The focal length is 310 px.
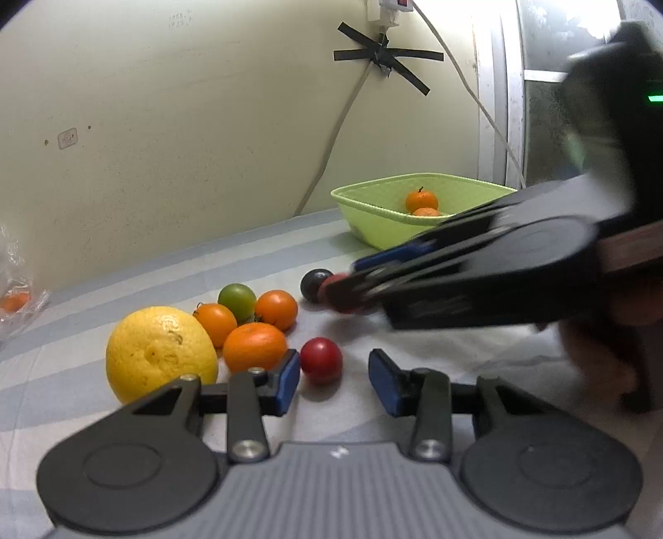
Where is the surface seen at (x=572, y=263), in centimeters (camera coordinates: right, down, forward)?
(6.8, -0.6, 7.1)

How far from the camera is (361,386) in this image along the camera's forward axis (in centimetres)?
16.5

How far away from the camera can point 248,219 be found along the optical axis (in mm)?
451

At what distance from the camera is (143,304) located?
26.8cm

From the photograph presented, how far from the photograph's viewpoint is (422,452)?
0.058m

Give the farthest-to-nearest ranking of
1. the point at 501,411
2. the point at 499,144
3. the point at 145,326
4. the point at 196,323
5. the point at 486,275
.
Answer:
the point at 499,144 → the point at 196,323 → the point at 145,326 → the point at 486,275 → the point at 501,411

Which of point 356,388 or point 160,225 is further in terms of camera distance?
point 160,225

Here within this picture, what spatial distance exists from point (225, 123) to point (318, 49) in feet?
0.599

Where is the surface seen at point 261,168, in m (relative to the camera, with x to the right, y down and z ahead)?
(-0.114, -0.171, 0.426)

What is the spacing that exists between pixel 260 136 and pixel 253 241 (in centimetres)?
16.1

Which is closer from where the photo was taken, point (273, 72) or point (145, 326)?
point (145, 326)

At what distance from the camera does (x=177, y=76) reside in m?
0.308

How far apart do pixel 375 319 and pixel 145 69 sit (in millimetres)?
431

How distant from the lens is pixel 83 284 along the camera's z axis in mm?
340

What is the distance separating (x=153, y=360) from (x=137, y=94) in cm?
38.2

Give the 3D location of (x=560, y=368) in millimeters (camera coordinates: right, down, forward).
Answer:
(137, 52, 151)

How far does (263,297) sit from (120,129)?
1.125 ft

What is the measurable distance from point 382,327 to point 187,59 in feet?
1.384

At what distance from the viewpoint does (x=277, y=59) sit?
356 mm

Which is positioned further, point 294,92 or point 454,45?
point 454,45

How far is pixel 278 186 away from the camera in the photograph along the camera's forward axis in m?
0.450

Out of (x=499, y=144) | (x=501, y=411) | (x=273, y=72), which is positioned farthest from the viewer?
(x=499, y=144)

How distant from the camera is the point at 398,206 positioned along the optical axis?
402 millimetres
